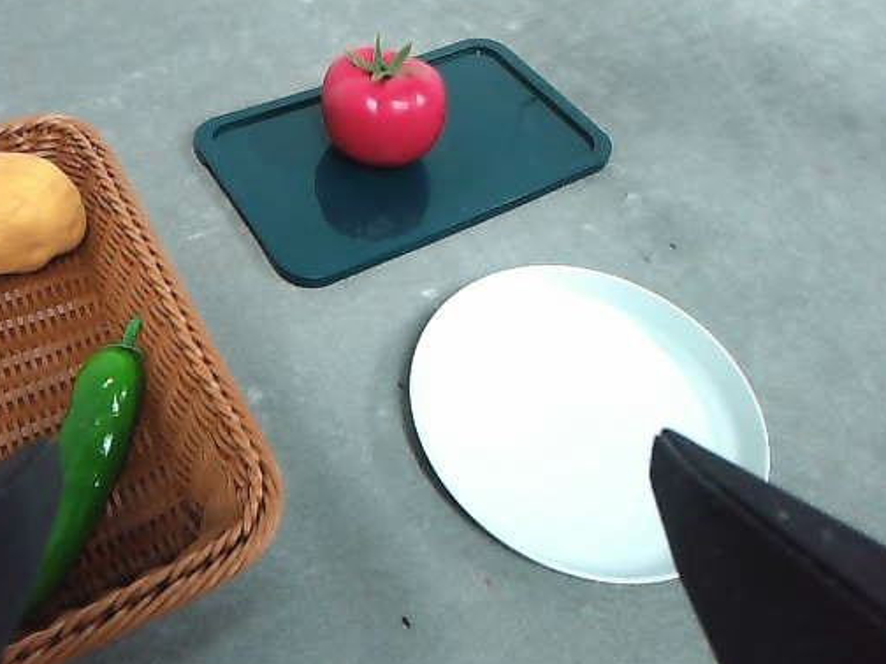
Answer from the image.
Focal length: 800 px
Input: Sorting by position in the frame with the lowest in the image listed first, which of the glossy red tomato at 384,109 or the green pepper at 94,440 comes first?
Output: The green pepper
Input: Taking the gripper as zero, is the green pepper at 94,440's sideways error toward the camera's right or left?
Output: Left
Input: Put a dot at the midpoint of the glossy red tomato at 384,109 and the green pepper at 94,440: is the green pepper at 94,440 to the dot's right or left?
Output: Left
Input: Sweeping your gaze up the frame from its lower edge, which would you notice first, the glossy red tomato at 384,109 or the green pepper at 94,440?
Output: The green pepper
